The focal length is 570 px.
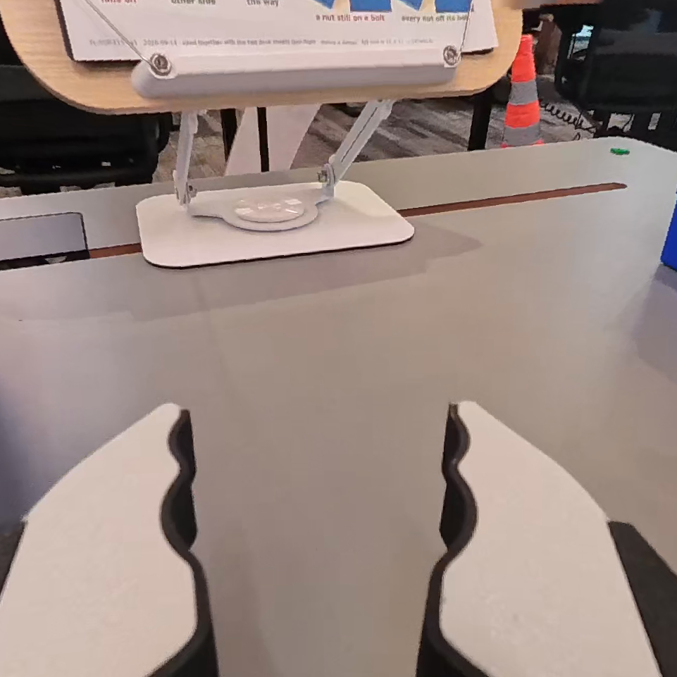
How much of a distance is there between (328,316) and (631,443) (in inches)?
7.77

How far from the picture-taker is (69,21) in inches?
13.72

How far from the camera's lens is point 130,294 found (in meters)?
0.409

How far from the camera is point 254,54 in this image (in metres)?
0.370

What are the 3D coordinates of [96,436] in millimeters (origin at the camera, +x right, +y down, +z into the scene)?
(-121, 50, 275)

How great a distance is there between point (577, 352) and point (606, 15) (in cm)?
271.2

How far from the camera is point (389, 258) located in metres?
0.472

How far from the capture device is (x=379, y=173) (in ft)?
2.186

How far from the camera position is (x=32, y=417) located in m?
0.287

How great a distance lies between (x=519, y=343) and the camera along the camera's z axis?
0.363m

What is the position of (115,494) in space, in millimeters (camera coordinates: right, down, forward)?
(-38, 27, 91)

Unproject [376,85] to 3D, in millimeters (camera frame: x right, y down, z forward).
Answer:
(24, -161, 416)

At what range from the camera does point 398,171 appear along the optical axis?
2.214ft

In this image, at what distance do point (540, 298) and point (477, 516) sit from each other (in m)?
0.352

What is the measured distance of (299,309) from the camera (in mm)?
396
